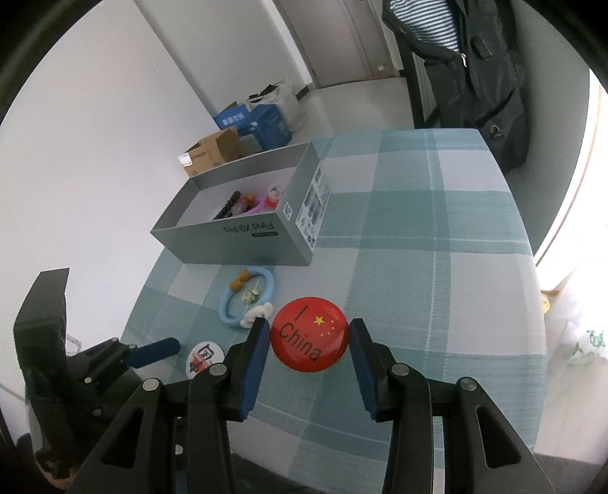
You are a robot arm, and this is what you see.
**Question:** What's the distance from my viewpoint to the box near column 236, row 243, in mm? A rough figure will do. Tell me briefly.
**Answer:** Looks like 193mm.

